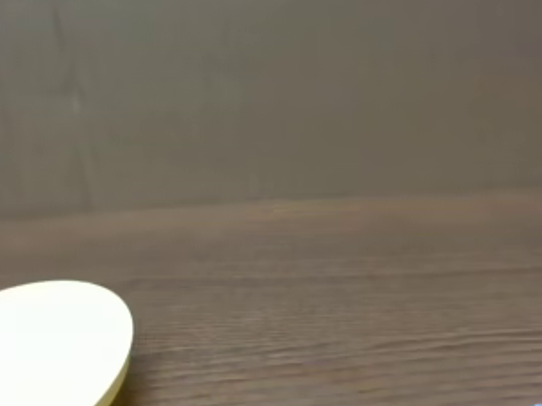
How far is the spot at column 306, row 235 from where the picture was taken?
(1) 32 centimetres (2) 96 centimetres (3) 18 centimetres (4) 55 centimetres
(4) 55 centimetres
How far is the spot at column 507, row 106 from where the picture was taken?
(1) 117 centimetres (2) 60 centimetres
(2) 60 centimetres
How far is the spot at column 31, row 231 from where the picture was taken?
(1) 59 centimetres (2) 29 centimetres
(1) 59 centimetres
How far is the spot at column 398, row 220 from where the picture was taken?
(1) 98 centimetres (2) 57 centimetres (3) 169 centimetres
(2) 57 centimetres
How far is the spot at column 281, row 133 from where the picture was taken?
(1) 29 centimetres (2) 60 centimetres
(2) 60 centimetres
